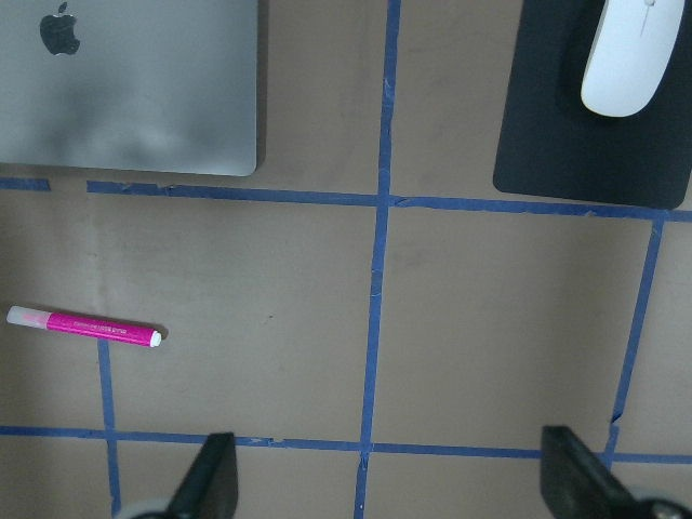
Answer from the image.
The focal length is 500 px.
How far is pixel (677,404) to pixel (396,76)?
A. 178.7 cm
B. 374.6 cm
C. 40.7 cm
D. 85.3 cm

C.

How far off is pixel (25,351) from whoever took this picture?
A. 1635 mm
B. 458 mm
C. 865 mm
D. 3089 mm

B.

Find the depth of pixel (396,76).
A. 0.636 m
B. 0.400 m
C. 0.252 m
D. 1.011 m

B.

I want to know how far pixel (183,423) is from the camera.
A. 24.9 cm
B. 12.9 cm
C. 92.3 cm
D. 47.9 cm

D.

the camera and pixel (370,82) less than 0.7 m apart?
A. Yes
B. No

A.

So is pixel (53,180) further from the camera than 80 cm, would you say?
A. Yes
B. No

B.

